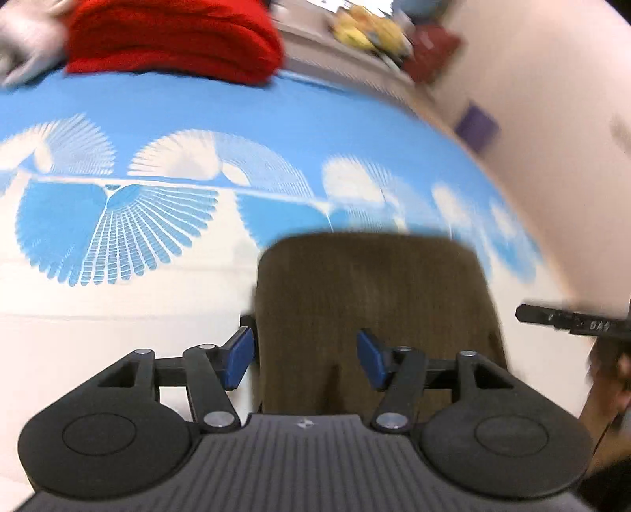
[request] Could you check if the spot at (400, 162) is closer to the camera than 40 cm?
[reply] No.
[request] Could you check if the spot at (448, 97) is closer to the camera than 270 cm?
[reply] Yes.
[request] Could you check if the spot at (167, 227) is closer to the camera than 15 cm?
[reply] No.
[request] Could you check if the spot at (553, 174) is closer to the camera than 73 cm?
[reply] No.
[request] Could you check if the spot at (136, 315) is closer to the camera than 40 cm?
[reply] Yes.
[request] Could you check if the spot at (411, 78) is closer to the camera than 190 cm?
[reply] Yes.
